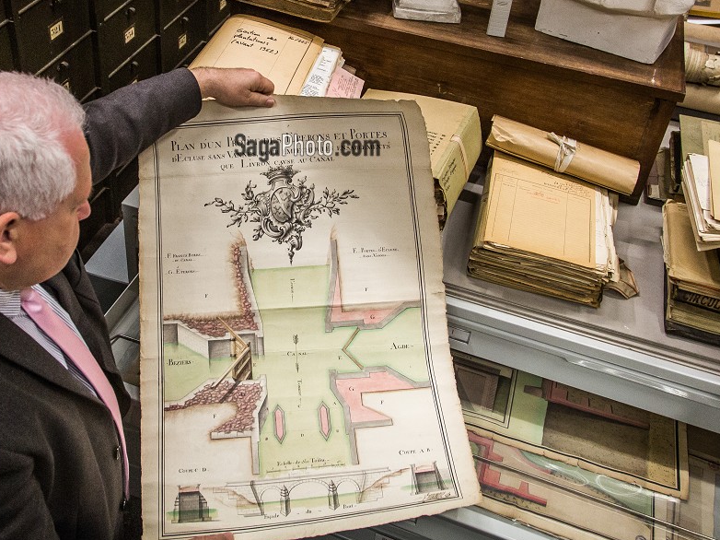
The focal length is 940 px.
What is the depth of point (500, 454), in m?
1.613
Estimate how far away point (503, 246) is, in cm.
161.6
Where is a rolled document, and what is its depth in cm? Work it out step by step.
Location: (563, 155)
Edges: (490, 129), (637, 181)
Size in the image = √((637 - 490)² + (181 - 129)²) = 156 px
Real size ≈ 30.2 cm
Distance = focal length · real size / size in the image = 940 · 30.2 / 156 = 182.0 cm
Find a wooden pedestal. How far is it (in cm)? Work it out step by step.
Location: (506, 66)
Edges: (236, 5), (669, 113)
Size in the image = √((669 - 236)² + (113 - 5)²) = 446 px
Real size ≈ 90.0 cm
Distance = focal length · real size / size in the image = 940 · 90.0 / 446 = 189.7 cm
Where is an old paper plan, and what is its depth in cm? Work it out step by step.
Location: (296, 326)
Edges: (287, 98), (299, 535)
Size in the image = √((299 - 287)² + (535 - 98)²) = 437 px
Real size ≈ 73.7 cm
Distance = focal length · real size / size in the image = 940 · 73.7 / 437 = 158.5 cm
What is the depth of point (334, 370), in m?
1.558
